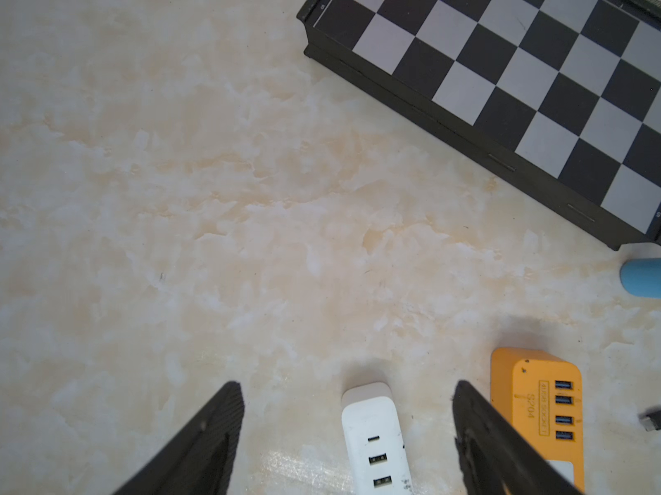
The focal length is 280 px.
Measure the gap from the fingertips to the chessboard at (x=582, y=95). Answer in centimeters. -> I estimate 26.0 cm.
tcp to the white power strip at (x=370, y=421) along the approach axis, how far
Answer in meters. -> That'd be 0.058 m.
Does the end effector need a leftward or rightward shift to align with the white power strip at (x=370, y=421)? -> Right, that's it.
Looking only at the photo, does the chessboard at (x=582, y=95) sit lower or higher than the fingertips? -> In the photo, the chessboard at (x=582, y=95) appears higher than the fingertips.
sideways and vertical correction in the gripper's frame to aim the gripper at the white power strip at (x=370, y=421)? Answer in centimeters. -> Move 1.5 cm to the right and 10.6 cm down.
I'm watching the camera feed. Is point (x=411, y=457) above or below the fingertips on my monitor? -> In the image, point (x=411, y=457) is below the fingertips.
